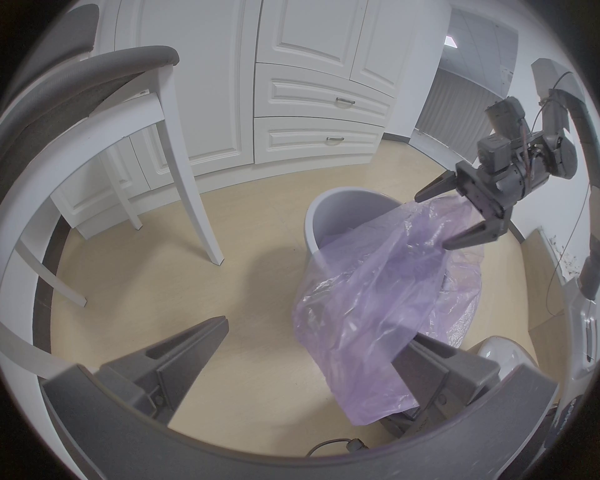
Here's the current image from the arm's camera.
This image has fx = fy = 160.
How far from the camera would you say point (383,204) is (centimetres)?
about 28 centimetres
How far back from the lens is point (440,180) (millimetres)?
about 184 millimetres
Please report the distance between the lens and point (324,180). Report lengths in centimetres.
about 74 centimetres
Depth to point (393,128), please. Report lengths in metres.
about 1.61 metres
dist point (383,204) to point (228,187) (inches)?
about 23 inches
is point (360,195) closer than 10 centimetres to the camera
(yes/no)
no
